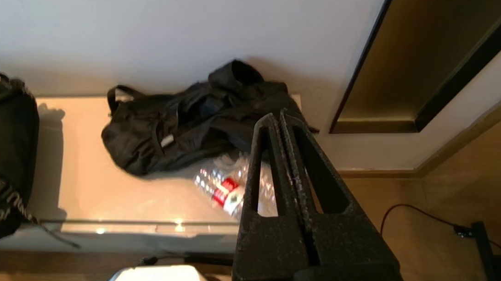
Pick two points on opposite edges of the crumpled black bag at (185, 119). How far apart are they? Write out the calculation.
True span: about 44.3 cm
Edge pixels: (102, 138), (290, 97)
Apparent span = sqrt((290 - 102)^2 + (138 - 97)^2) = 192 px
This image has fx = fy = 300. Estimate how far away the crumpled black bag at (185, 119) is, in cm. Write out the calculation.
Depth = focal length * true span / apparent span = 300 * 44.3 / 192 = 69.2 cm
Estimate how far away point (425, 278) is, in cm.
121.5
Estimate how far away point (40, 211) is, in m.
0.683
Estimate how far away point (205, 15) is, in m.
0.567
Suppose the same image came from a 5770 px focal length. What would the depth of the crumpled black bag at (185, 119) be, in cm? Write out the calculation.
Depth = focal length * true span / apparent span = 5770 * 44.3 / 192 = 1331.3 cm
